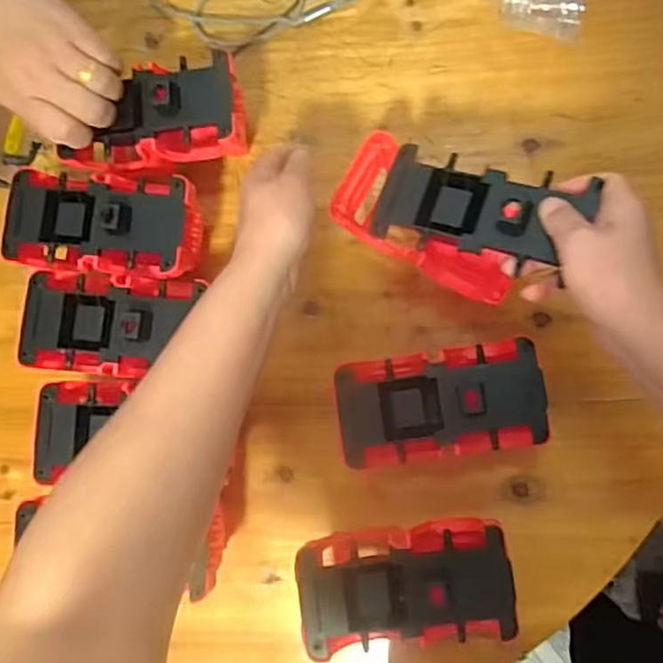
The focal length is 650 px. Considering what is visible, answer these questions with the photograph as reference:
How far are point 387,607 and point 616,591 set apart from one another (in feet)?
3.091

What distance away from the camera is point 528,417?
18.05 inches

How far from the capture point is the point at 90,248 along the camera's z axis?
534mm

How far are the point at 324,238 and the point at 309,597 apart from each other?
29.0cm

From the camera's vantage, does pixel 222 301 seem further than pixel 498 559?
No

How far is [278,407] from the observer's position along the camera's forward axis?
575 mm

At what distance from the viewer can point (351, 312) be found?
57.7 centimetres

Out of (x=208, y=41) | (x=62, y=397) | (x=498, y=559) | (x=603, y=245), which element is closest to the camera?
(x=603, y=245)

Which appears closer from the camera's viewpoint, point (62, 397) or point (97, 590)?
point (97, 590)

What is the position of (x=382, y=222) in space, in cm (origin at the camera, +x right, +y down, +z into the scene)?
(3.6, -7.7, 44.9)

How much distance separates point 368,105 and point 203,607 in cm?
46.5

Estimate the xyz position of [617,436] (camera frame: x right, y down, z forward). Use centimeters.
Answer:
(24.2, 8.8, 53.3)

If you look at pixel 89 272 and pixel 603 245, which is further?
pixel 89 272

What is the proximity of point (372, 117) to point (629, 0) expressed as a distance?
25.6 cm

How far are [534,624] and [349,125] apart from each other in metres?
0.460

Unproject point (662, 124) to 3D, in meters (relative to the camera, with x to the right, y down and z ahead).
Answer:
(0.294, -0.184, 0.542)

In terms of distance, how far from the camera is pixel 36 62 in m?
0.477

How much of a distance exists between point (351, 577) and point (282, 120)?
40.3 cm

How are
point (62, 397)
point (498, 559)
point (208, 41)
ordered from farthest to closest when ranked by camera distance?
point (208, 41)
point (62, 397)
point (498, 559)

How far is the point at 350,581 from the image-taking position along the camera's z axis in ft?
1.565

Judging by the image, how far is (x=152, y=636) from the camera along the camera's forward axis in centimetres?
31.0

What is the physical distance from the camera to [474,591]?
1.491 feet

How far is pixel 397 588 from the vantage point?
0.469m
